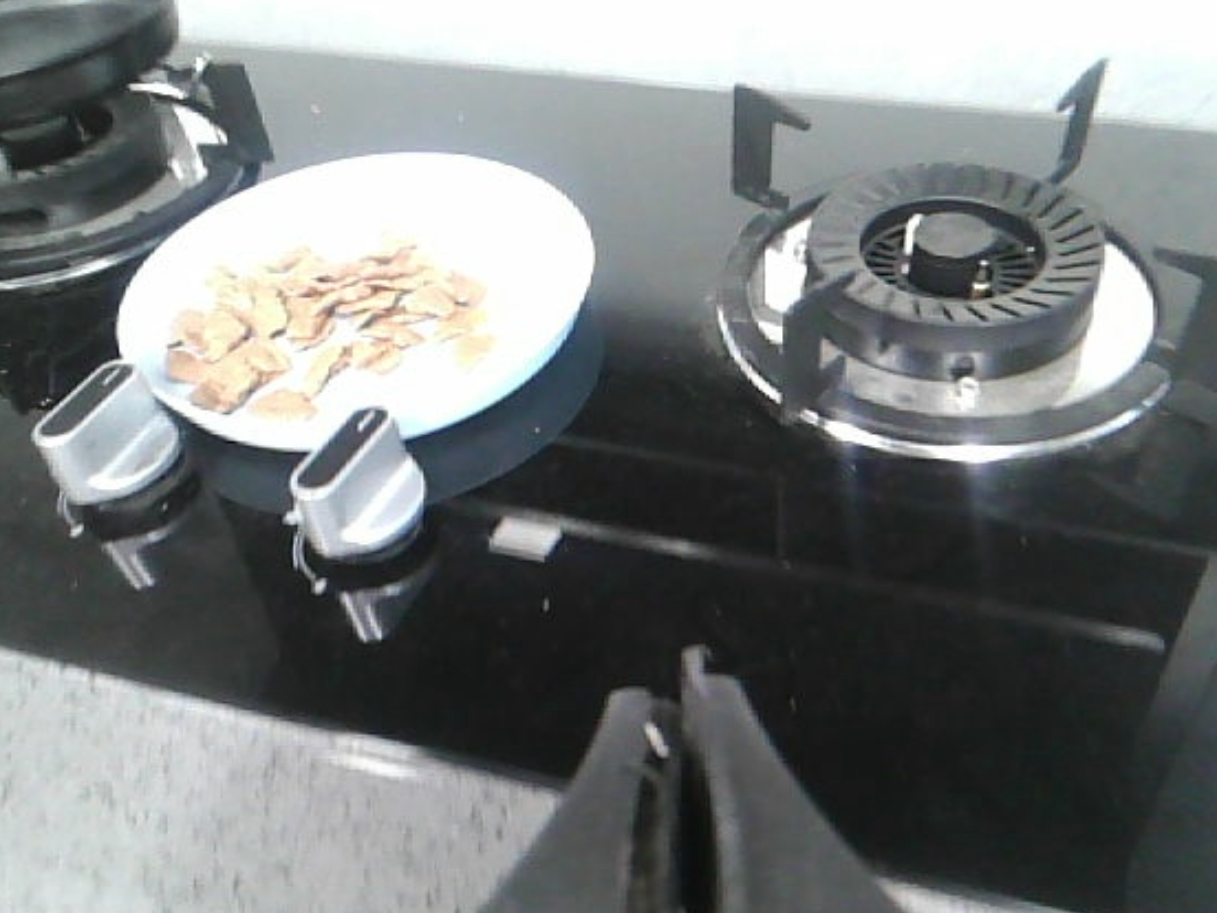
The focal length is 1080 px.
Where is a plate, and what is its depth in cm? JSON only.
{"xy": [490, 221], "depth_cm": 48.2}
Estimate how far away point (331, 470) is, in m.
0.330
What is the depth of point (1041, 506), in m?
0.354
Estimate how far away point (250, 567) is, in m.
0.357
